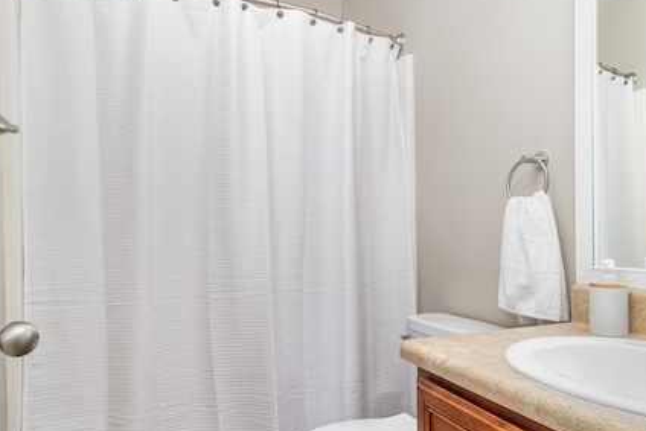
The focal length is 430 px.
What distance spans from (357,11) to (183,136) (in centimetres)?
142

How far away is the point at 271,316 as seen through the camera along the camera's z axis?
1.59m

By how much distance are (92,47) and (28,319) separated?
914 millimetres

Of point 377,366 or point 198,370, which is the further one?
point 377,366

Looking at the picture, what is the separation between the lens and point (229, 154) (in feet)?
5.23

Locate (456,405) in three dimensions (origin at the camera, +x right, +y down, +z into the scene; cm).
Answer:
(26, 37, 79)

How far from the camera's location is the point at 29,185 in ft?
4.59

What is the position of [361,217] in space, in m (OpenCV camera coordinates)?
(0.17, 0.01, 1.84)

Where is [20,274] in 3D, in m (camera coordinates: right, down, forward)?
(-0.97, 0.20, 1.38)

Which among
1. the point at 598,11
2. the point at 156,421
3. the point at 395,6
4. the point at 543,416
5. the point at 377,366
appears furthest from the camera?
the point at 395,6

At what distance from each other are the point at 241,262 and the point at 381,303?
0.64 metres

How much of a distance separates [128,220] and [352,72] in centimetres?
106

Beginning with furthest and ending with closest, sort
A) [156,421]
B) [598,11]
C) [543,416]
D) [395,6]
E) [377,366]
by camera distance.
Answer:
[395,6], [377,366], [156,421], [598,11], [543,416]

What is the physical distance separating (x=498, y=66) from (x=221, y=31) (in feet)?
3.26

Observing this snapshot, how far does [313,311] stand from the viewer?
5.58 feet

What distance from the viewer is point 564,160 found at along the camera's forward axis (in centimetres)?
125

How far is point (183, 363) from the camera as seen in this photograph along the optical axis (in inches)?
59.2

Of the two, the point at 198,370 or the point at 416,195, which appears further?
the point at 416,195

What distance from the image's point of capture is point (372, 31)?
6.96ft

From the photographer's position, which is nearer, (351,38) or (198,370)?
(198,370)

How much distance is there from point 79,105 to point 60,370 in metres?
0.88

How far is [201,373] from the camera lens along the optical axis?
4.99ft

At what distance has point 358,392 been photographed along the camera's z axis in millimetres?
1721
